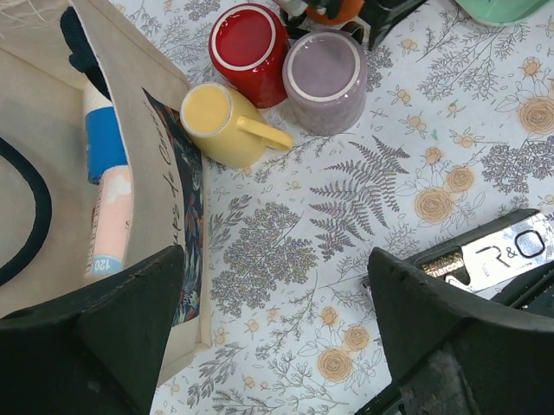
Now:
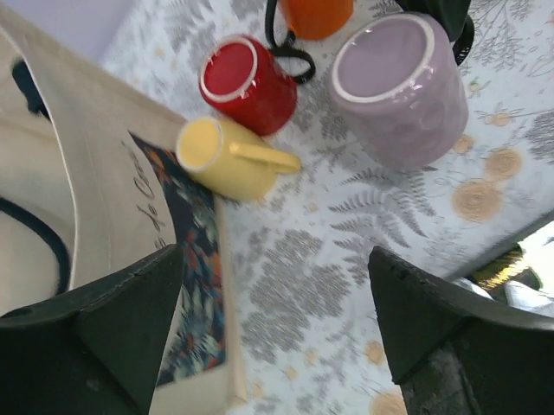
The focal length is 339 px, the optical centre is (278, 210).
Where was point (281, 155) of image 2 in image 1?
[280, 134]
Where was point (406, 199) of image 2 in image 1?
[378, 193]
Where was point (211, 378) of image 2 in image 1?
[187, 326]
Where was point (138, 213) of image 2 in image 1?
[164, 181]
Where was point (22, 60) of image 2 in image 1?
[72, 11]
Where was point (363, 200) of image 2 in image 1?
[342, 187]
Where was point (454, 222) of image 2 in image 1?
[413, 220]
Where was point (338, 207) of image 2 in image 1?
[319, 189]
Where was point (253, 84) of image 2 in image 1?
[266, 61]
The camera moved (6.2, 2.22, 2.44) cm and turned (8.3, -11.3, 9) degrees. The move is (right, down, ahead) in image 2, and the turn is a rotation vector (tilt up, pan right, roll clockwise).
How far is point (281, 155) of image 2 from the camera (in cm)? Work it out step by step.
Match in image 1: (280, 134)
Lens distortion: small
Corrected for the turn = (280, 134) rotated by (-8.3, 11.3, -9) degrees = (339, 179)
Shift in x = 339 − 281 = 58 px
Pixels from centre = 339 − 278 = 61 px
Depth = (focal length × move right − pixels from centre × move ahead) / shift = (339 × 6.2 − 61 × 2.44) / 58 = (2101.8 − 148.84) / 58 = 1952.96 / 58 = 33.7 cm
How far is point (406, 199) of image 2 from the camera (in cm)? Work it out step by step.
Match in image 1: (378, 193)
Lens distortion: small
Corrected for the turn = (378, 193) rotated by (-8.3, 11.3, -9) degrees = (456, 220)
Shift in x = 456 − 406 = 50 px
Pixels from centre = 456 − 278 = 178 px
Depth = (focal length × move right − pixels from centre × move ahead) / shift = (339 × 6.2 − 178 × 2.44) / 50 = (2101.8 − 434.32) / 50 = 1667.48 / 50 = 33.3 cm
